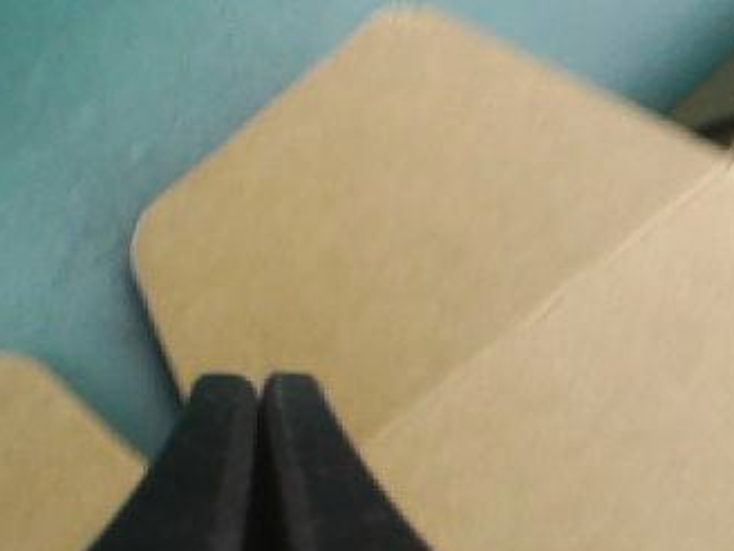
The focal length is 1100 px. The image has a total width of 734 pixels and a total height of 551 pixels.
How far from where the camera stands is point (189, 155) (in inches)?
14.31

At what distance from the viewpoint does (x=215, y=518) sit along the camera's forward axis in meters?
0.090

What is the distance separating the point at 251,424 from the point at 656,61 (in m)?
0.337

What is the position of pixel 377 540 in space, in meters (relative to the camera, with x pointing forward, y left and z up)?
(0.088, -0.001, -0.020)

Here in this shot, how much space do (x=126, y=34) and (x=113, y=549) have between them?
11.95 inches

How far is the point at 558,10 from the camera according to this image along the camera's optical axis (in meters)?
0.402

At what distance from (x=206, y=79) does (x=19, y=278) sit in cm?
9.1

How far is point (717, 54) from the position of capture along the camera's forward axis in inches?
16.35

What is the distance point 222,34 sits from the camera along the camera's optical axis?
0.371 meters

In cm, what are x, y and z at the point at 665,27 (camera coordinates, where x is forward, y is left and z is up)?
(41.8, -11.0, 9.2)

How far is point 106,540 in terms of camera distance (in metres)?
0.085

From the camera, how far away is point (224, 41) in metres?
0.371

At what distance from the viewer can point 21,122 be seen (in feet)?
1.178

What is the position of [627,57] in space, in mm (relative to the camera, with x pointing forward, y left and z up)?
(415, -95, 81)

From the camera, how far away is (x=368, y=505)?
0.307ft
